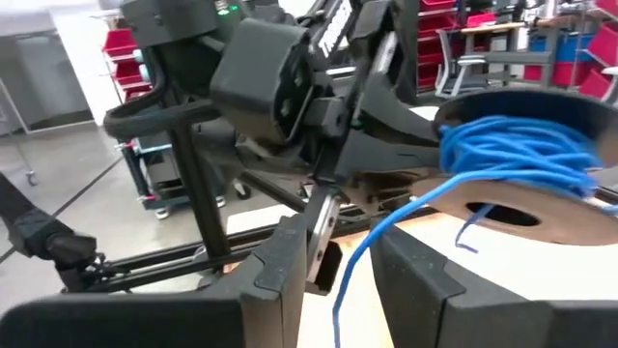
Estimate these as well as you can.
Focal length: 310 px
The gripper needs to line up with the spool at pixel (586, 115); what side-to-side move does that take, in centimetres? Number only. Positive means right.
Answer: 7.1
